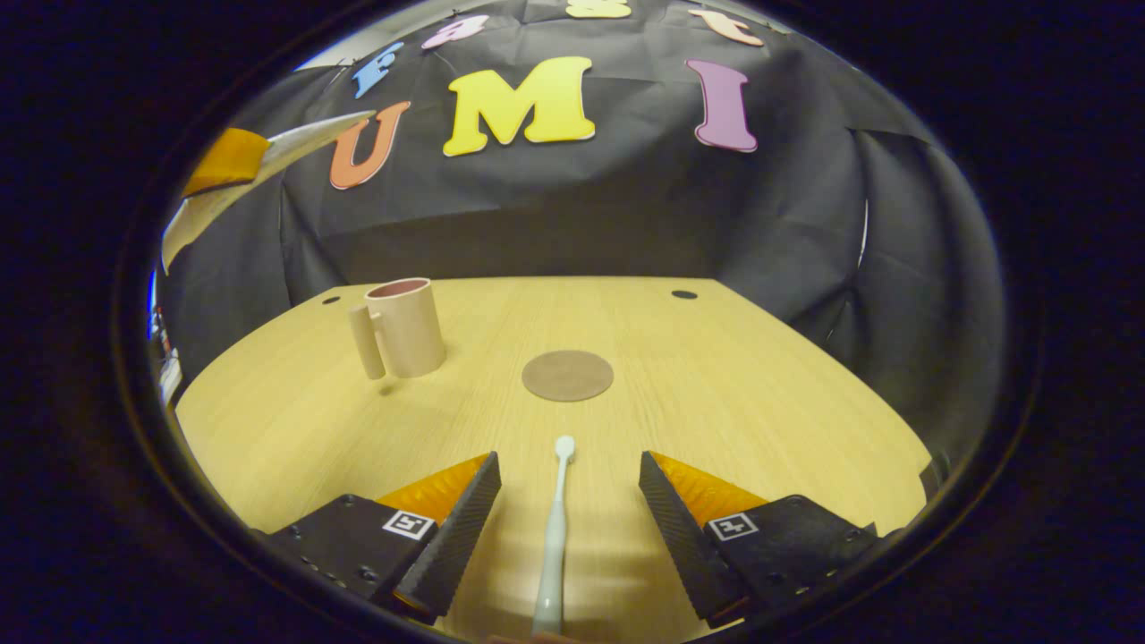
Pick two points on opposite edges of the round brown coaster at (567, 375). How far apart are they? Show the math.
Real size ≈ 9.0 cm
Edges: (521, 376), (613, 376)
Size in pixels = 613 - 521 = 92 px
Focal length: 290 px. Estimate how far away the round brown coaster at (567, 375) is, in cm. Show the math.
Distance = focal length * real size / size in pixels = 290 * 9.0 / 92 = 28.4 cm
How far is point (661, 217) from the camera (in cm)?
56.7
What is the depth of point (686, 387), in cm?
26.4
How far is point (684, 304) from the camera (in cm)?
48.9
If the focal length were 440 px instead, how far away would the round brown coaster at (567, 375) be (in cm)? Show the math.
Distance = focal length * real size / size in pixels = 440 * 9.0 / 92 = 43.0 cm
